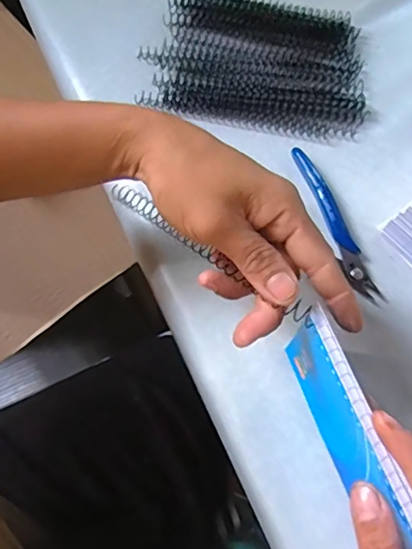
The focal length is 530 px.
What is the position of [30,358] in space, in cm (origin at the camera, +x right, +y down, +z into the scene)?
(-32.1, 15.2, 96.5)

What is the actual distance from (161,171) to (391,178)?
0.205 metres

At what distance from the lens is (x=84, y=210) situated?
1.784 feet

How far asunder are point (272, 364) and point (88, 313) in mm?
697

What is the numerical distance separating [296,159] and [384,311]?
127 mm

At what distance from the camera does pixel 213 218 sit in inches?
10.19

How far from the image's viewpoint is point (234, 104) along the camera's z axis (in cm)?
41.8

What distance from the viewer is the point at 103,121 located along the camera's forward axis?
27.6cm

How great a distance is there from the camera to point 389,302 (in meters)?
0.360

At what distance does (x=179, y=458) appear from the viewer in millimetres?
497

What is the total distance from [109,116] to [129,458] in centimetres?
29.9

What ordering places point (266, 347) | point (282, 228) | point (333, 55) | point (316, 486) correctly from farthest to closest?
point (333, 55), point (266, 347), point (316, 486), point (282, 228)

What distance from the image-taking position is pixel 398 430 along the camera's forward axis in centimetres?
24.3

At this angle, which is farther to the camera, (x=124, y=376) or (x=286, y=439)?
(x=124, y=376)

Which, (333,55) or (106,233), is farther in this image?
(106,233)

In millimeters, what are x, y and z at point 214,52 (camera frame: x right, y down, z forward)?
(7, -191, 433)

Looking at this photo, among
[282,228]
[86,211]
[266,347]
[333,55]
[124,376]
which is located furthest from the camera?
[86,211]

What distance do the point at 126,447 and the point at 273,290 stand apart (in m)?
0.258

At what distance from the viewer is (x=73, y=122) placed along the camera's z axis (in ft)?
0.903

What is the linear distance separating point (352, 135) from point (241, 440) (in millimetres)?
239

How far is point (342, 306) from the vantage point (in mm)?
280

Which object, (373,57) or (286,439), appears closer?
(286,439)

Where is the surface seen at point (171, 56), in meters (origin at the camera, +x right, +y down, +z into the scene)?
(-0.029, -0.186, 0.430)
